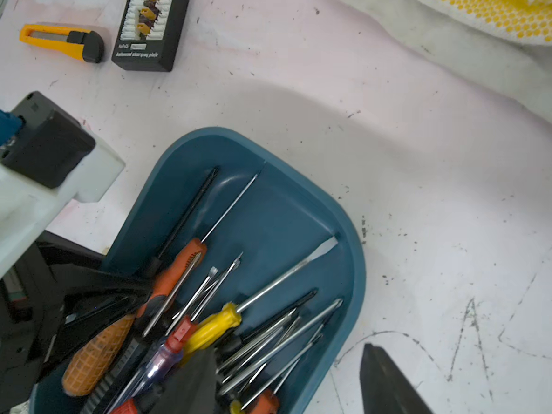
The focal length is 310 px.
i need the depth for the surface at 359,243
(1) 90 cm (2) 19 cm (3) 197 cm (4) 41 cm
2
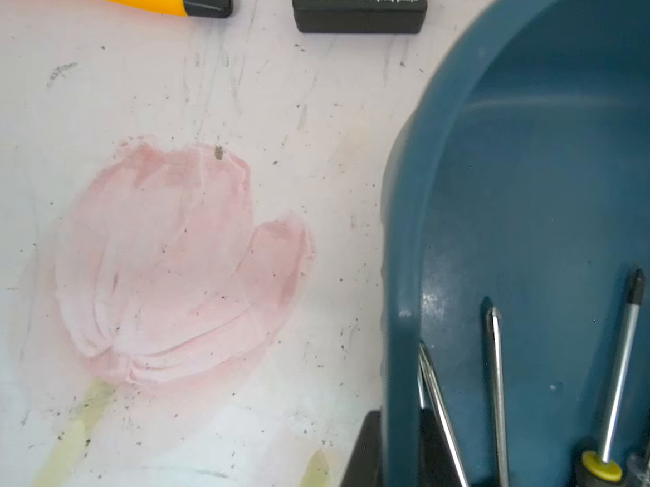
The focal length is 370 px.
i need the depth for the surface at 205,135
(1) 57 cm (2) 12 cm (3) 34 cm (4) 20 cm
4
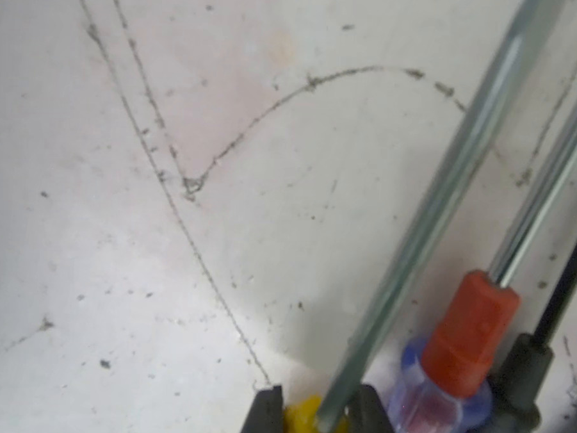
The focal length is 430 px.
i need the depth for the surface at 333,302
(1) 21 cm (2) 11 cm
2
